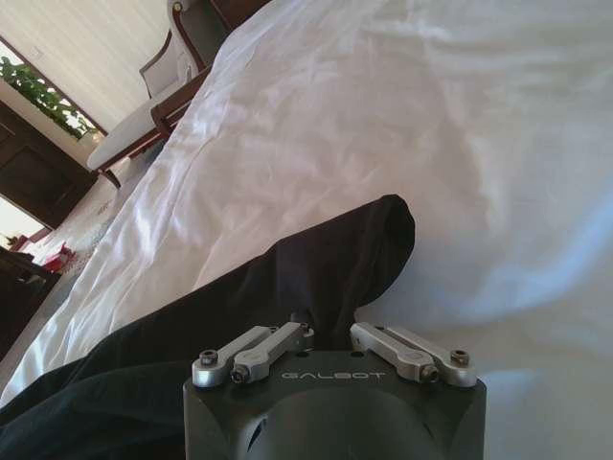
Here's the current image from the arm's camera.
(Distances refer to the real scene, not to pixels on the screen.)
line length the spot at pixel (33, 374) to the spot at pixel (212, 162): 0.38 m
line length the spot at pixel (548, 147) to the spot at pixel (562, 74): 0.10 m
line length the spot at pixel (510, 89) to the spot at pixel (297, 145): 0.24 m
